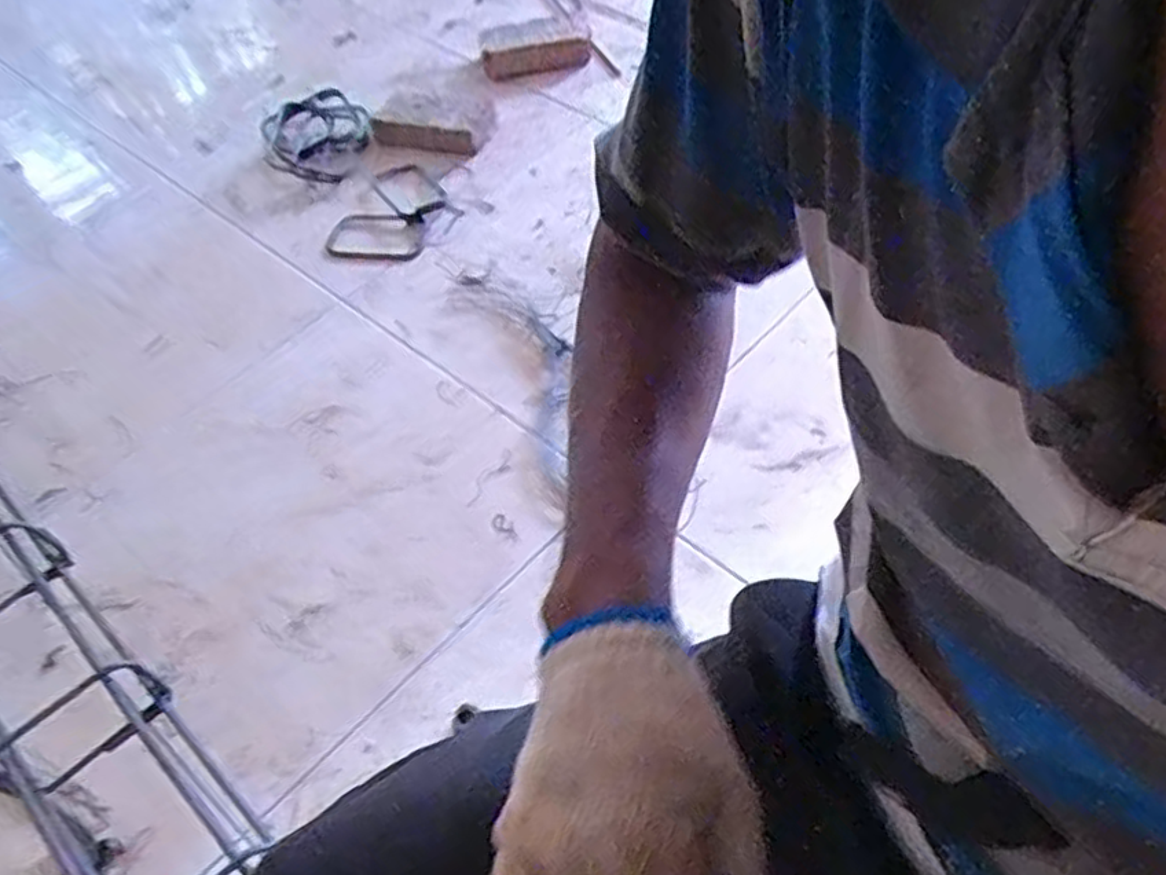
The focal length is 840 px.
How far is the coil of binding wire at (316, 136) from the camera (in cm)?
134.0
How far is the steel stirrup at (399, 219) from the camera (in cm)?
123.9
